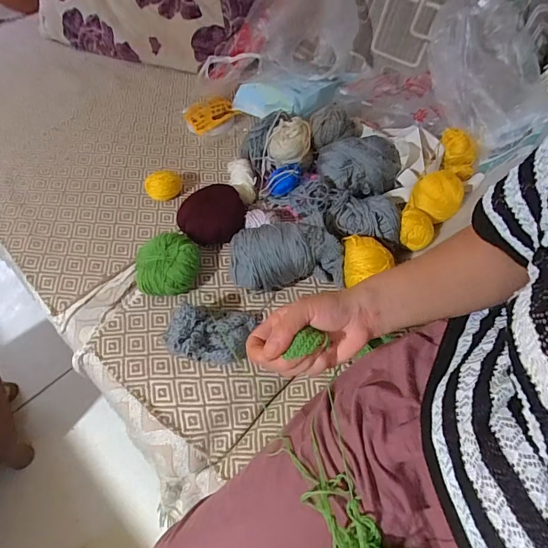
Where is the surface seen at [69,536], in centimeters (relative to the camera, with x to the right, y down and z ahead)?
(-38.6, 49.7, 74.7)

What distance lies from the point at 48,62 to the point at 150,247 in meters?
0.798

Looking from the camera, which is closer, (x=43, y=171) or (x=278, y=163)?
(x=278, y=163)

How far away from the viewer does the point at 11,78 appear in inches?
39.46

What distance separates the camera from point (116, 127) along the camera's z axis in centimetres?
81.5

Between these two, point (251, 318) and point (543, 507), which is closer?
point (543, 507)

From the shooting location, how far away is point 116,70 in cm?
97.5

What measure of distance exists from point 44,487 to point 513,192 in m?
0.959

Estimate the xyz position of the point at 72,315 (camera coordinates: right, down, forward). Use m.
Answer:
(-0.292, 0.059, 0.572)

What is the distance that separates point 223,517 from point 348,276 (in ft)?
1.065

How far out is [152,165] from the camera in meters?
0.746

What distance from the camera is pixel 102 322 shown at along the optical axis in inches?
21.99

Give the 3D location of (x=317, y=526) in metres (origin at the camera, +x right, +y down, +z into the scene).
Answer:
(0.040, 0.233, 0.365)

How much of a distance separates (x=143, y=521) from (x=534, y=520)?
27.09 inches

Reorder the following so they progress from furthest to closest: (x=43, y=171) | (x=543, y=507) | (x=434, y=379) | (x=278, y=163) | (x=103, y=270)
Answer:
(x=43, y=171)
(x=278, y=163)
(x=103, y=270)
(x=434, y=379)
(x=543, y=507)

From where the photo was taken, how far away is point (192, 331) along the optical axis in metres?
0.506

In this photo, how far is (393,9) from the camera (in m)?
0.759

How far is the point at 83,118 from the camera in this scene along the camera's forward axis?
0.843 m

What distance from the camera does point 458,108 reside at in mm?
650

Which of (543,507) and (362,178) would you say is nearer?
(543,507)

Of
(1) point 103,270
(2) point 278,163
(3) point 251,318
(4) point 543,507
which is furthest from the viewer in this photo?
(2) point 278,163

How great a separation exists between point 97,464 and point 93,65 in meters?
0.934

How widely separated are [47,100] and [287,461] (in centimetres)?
93.1
